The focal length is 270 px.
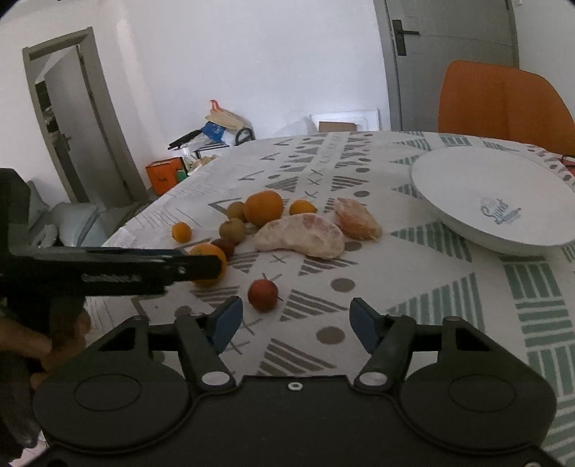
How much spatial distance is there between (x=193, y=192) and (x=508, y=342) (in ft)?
1.47

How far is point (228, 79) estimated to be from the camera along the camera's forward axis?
1.62m

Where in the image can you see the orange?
(208, 249)

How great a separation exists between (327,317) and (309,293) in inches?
1.08

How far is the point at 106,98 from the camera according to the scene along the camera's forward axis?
1.75 metres

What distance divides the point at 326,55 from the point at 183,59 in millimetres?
1148

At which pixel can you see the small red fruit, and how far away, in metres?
(263, 295), 0.184 metres

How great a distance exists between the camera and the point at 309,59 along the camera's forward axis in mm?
1366

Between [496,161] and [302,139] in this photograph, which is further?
[302,139]

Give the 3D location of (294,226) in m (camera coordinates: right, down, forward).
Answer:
(-0.002, -0.012, 0.242)

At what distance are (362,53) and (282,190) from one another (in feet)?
4.58

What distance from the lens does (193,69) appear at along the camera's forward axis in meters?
1.64

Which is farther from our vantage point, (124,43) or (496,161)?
(124,43)

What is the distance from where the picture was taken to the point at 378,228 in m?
0.23

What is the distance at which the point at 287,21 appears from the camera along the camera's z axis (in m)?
1.26

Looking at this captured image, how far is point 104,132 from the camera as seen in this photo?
1.94 meters

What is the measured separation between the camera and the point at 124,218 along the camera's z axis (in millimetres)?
2093

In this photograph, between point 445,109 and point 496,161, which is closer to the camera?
point 496,161

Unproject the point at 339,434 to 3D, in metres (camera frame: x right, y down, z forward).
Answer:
(0.008, 0.037, 0.041)
